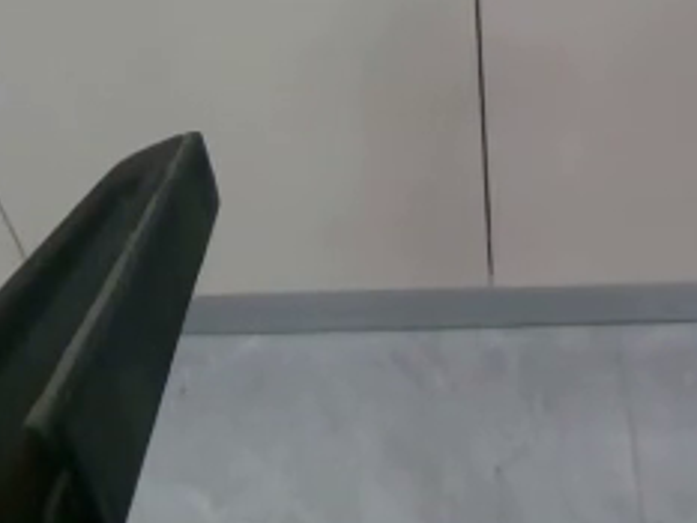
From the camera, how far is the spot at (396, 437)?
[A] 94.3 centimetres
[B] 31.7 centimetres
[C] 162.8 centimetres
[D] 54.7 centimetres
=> [A] 94.3 centimetres
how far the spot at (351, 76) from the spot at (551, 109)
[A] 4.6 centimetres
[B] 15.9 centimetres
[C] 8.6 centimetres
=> [B] 15.9 centimetres
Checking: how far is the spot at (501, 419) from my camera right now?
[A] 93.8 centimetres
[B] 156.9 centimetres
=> [A] 93.8 centimetres
